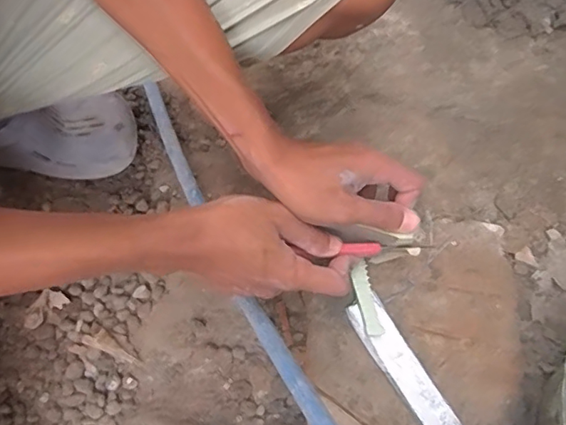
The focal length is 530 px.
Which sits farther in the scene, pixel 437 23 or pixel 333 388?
pixel 437 23

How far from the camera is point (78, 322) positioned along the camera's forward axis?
1.909 ft

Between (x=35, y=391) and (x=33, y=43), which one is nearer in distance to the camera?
(x=33, y=43)

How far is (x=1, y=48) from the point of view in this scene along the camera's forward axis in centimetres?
40.2

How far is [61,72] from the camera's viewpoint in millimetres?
426

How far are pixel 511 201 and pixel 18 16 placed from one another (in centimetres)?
53.0

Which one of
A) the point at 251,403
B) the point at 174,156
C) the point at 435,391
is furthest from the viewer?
the point at 174,156

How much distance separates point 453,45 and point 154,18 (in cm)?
48.8

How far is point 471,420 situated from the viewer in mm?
477

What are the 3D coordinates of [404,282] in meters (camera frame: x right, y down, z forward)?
(0.119, 0.069, 0.515)

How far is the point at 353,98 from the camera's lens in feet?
2.185

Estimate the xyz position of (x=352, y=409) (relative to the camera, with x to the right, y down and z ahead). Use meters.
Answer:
(0.063, 0.180, 0.476)

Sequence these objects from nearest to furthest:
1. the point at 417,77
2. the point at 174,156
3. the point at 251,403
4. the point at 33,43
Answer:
the point at 33,43
the point at 251,403
the point at 174,156
the point at 417,77

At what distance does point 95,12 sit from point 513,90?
1.727 feet

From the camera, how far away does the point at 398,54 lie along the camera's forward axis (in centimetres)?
70.2

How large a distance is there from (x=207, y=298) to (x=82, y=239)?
260 mm

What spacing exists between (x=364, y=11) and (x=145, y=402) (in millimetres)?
446

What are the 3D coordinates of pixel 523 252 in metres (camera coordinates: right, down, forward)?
(0.266, 0.045, 0.587)

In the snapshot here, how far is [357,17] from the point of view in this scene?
1.468 ft

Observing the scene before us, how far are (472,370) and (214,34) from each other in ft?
1.227

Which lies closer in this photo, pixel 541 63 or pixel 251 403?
pixel 251 403

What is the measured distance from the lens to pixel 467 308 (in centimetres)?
51.1

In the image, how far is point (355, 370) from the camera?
1.594ft
